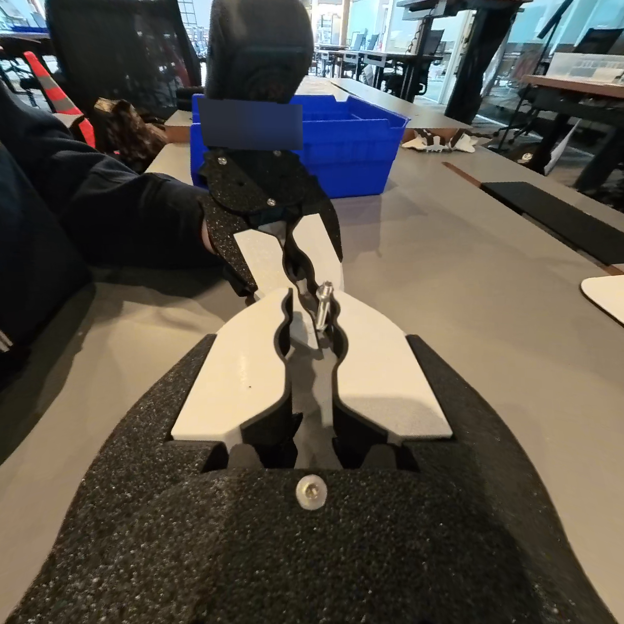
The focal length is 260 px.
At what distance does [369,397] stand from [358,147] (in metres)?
0.39

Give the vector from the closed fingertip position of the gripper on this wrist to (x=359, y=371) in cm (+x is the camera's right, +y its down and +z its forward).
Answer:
(1.5, 2.8, -6.4)

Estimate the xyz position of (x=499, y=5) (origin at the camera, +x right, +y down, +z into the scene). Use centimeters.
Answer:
(157.3, -257.7, 220.2)

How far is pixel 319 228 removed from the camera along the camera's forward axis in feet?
0.62

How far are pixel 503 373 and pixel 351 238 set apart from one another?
21.8 cm

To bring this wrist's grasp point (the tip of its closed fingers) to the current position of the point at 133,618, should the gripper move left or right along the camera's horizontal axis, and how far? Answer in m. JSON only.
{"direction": "left", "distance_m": 0.024}

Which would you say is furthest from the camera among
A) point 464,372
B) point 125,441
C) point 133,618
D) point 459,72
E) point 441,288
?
point 459,72

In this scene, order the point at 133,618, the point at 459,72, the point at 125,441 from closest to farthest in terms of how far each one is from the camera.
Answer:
the point at 133,618 < the point at 125,441 < the point at 459,72

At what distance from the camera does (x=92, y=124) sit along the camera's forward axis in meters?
0.90

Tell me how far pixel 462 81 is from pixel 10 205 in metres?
3.72

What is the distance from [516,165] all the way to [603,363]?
1.810 ft

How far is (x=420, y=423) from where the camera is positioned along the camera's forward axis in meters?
0.06

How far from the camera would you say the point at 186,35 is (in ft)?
3.72

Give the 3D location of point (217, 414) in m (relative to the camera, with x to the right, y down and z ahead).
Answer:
(-0.024, 0.026, 0.066)

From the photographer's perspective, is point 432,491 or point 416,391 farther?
point 416,391

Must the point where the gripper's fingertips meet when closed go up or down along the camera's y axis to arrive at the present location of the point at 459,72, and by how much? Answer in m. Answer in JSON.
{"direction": "up", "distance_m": 2.353}

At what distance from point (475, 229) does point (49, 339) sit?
0.48 meters

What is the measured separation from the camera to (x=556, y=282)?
28.5cm

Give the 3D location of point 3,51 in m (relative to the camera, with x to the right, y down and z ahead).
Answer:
(-2.636, -2.220, 2.234)

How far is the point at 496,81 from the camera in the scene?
14.128 ft

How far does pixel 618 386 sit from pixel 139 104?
65.08 inches

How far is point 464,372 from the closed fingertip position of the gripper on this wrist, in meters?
0.14

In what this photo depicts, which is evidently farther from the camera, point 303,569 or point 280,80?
point 280,80

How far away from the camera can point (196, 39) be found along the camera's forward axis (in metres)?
3.81

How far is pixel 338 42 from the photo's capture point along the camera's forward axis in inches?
193.35

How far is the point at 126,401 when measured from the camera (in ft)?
0.58
